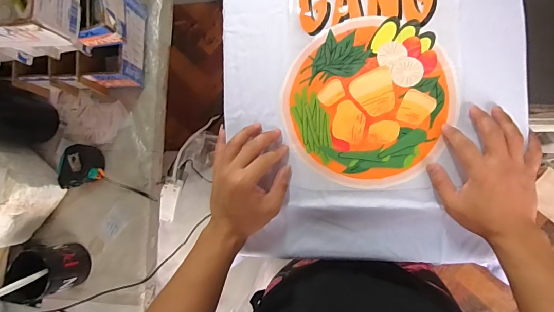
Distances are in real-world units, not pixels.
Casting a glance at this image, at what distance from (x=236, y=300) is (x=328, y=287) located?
582mm

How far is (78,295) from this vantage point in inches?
27.89

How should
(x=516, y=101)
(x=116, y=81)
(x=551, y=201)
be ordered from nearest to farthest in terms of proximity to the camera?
(x=516, y=101)
(x=116, y=81)
(x=551, y=201)

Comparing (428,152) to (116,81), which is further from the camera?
(116,81)

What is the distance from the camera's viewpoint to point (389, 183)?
473 mm

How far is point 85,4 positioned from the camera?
0.596m

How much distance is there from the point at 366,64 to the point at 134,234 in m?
0.503

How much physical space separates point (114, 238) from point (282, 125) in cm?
40.9

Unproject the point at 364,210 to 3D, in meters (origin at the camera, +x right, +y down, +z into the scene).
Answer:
(0.114, 0.071, 0.470)

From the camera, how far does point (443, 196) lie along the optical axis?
43.8cm

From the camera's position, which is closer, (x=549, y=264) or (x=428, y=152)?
(x=549, y=264)

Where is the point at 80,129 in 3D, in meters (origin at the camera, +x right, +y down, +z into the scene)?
(-0.382, -0.051, 0.730)

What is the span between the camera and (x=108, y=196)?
0.701m

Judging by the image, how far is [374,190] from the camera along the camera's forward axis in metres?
0.474

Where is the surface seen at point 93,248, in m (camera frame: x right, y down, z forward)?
(-0.345, 0.176, 0.704)

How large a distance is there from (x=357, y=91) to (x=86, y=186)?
54.1cm

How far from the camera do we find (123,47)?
63.4 centimetres

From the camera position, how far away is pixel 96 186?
70.9 cm

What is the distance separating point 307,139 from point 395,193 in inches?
5.40

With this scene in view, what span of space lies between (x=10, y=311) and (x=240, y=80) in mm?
659

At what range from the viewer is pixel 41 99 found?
2.371ft

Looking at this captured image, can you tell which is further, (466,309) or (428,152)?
(466,309)

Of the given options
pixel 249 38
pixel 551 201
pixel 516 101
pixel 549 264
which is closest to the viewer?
pixel 549 264
